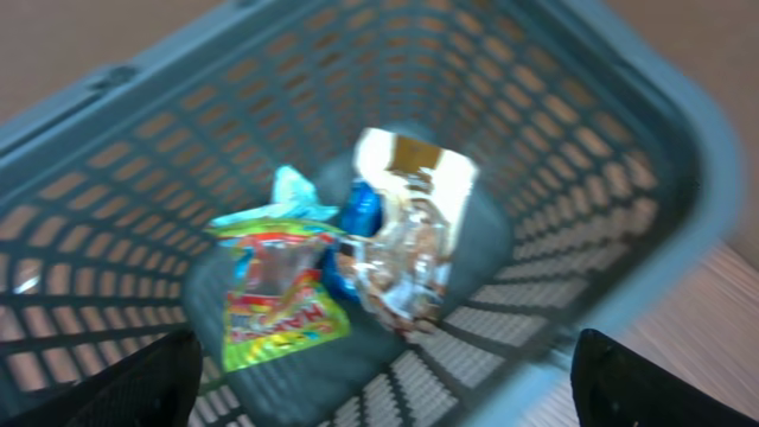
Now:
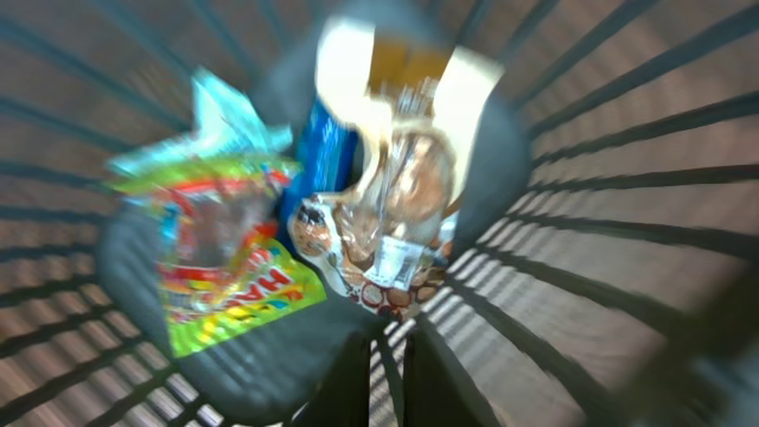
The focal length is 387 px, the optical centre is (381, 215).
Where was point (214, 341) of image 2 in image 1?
[256, 361]
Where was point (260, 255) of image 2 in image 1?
[306, 291]
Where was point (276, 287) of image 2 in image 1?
[314, 319]
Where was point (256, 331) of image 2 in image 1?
[290, 357]
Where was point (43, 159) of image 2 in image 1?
[179, 207]
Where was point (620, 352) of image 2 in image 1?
hidden
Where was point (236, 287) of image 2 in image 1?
[285, 314]
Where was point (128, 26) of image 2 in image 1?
[251, 131]
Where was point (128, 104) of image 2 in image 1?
[235, 178]
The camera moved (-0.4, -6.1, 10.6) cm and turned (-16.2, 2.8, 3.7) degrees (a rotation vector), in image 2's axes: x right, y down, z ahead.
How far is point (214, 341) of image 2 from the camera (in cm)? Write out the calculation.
In image 1: (256, 361)
Lens distortion: small
Without the rotation = (256, 361) rotated by (16.2, -2.8, -3.7) degrees = (249, 254)
Disparity in y = 254 - 341 = -87 px
Pixels from centre = 254 - 215 = 39 px
Depth = (focal length * move down - pixels from centre * move ahead) / disparity = (387 * (-6.1) - 39 * 10.6) / (-87) = (-2360.7 - 413.4) / (-87) = -2774.1 / (-87) = 31.9 cm
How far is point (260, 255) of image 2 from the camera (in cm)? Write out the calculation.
In image 1: (306, 291)
Lens distortion: small
Without the rotation = (306, 291) rotated by (16.2, -2.8, -3.7) degrees = (289, 186)
Disparity in y = 186 - 255 = -69 px
Pixels from centre = 186 - 215 = -29 px
Depth = (focal length * move down - pixels from centre * move ahead) / disparity = (387 * (-6.1) - (-29) * 10.6) / (-69) = (-2360.7 - (-307.4)) / (-69) = -2053.3 / (-69) = 29.8 cm
